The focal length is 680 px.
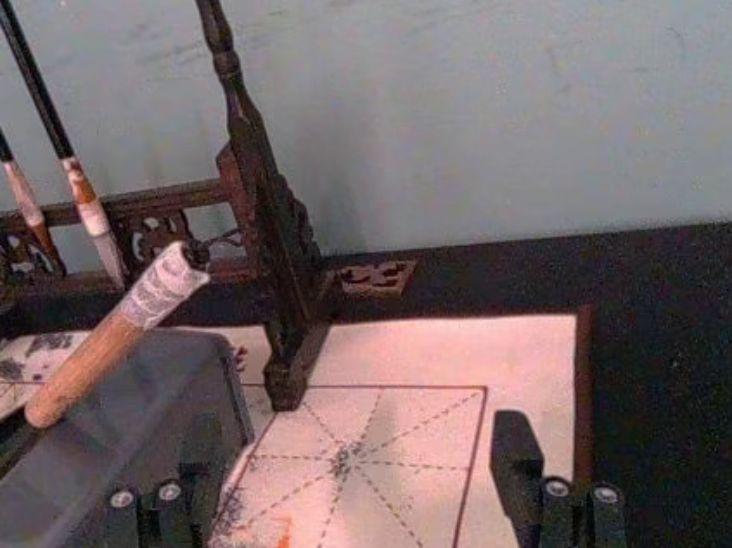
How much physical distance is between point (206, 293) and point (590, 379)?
267 mm

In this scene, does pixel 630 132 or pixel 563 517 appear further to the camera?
pixel 630 132

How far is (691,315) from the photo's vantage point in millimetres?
332

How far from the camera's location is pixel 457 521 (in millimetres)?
263

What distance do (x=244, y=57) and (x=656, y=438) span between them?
31.3cm

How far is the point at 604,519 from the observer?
0.137 meters

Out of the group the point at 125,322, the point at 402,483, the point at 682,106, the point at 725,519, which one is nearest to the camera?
the point at 125,322

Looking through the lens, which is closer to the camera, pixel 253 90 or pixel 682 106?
pixel 682 106

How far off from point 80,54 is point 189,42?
8.8 centimetres

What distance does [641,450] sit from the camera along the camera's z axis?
0.274 meters

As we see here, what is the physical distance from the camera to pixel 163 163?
486 millimetres

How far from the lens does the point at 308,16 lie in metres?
0.398

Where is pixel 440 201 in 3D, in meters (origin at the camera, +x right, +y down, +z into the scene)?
(0.047, -0.048, 0.442)

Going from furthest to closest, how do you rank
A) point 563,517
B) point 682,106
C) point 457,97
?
1. point 457,97
2. point 682,106
3. point 563,517

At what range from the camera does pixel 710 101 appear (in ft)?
1.199

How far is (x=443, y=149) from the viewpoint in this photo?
42.2cm

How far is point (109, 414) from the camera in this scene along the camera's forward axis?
0.874 ft

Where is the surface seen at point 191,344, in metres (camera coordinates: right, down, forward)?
(-0.076, 0.030, 0.294)

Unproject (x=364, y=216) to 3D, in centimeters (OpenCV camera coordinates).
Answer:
(-0.2, -3.9, 46.4)

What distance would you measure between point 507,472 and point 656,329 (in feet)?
0.668

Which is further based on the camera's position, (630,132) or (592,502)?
(630,132)

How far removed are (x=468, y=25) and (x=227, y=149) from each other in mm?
157

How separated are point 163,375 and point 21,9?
0.320 meters
